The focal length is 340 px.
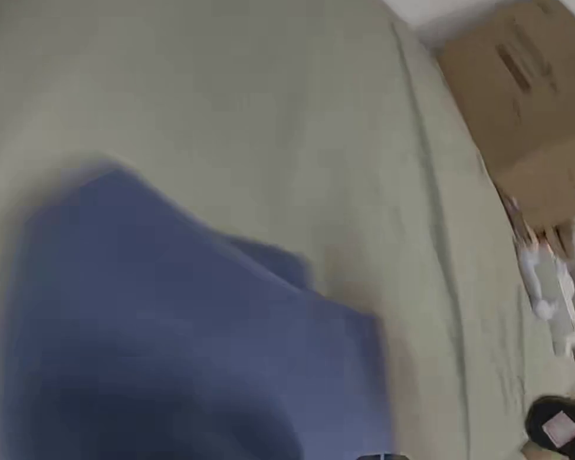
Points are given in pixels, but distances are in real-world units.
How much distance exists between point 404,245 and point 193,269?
8.27 inches

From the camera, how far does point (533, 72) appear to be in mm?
740

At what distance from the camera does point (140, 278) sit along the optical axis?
14.8 cm

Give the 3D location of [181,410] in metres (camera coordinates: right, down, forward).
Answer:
(-0.050, 0.073, 0.128)

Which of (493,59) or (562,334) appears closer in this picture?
(562,334)

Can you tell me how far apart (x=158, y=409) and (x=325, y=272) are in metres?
0.138

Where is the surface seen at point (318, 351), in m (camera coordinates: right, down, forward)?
(0.017, 0.071, 0.188)

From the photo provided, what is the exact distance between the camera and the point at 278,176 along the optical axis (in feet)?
0.784

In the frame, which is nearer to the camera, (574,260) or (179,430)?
(179,430)

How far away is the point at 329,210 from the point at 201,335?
14.2 cm

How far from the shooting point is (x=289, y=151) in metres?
0.259

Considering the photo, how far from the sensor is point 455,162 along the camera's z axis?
560 mm

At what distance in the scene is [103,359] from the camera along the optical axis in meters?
0.121

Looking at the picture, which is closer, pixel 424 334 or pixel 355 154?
pixel 424 334

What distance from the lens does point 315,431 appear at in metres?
0.161

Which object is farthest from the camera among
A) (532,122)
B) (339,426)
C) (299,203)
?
(532,122)

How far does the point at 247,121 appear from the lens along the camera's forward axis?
24.6cm

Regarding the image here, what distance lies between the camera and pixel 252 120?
0.250 m

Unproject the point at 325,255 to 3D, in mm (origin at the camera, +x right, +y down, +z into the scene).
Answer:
(26, 17, 232)

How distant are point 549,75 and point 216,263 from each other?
101.4 cm

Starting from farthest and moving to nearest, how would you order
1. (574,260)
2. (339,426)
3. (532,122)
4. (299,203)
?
(574,260) > (532,122) > (299,203) > (339,426)

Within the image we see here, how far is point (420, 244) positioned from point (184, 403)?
10.84 inches

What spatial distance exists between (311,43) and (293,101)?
0.461ft
